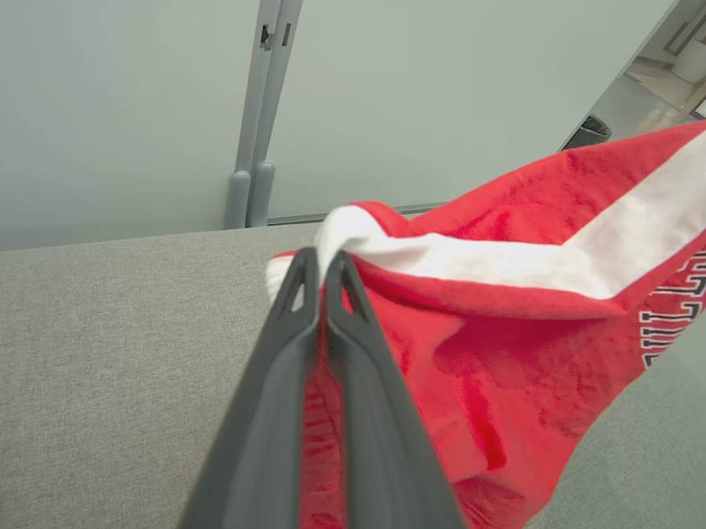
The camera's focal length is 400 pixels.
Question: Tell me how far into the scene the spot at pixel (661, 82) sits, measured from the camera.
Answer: 351.2 centimetres.

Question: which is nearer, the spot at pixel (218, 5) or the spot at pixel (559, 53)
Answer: The spot at pixel (218, 5).

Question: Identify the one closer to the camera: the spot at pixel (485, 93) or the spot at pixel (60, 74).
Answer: The spot at pixel (60, 74).

